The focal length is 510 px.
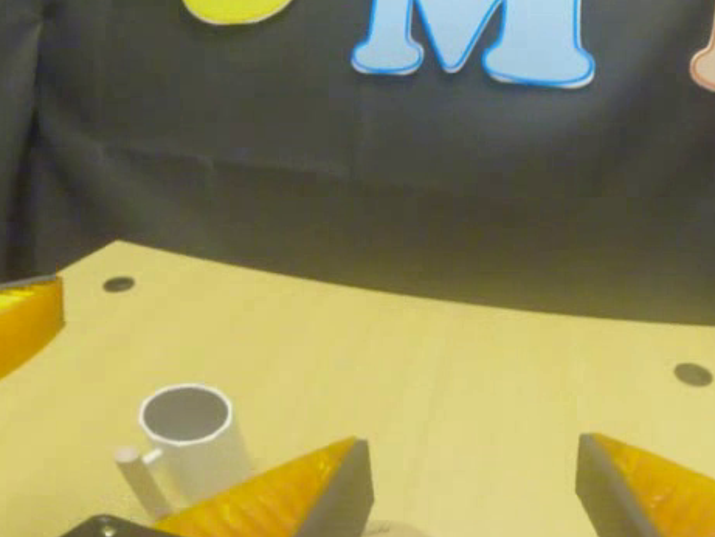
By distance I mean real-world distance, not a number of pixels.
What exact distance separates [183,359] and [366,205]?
33.9 cm

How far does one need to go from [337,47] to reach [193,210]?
1.248 feet

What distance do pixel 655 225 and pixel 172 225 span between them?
2.488 ft

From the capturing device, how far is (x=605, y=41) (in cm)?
47.2

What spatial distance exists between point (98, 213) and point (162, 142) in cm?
22.5

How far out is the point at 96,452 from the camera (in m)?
0.424

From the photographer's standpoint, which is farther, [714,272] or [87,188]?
[87,188]

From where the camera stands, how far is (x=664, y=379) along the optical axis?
0.502 meters

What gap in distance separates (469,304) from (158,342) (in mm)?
423

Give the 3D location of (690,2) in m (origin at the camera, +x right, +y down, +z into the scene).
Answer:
(0.379, -0.360, 0.408)

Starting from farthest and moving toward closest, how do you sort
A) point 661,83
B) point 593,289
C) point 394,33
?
point 593,289, point 394,33, point 661,83

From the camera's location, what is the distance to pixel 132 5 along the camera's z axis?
66.5cm

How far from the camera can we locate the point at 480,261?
2.203ft

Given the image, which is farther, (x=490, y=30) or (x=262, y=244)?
(x=262, y=244)

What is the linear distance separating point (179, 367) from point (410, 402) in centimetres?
27.0

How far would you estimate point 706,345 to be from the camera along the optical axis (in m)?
0.551

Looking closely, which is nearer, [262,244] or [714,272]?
[714,272]

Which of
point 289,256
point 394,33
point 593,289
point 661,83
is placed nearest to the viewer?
point 661,83

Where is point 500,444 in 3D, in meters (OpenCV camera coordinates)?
(0.131, 0.202, 0.451)

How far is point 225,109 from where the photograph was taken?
689mm

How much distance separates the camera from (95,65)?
729 mm

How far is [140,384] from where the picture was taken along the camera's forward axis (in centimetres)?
52.1

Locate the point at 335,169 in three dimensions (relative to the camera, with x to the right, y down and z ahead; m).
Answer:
(-0.033, -0.153, 0.677)
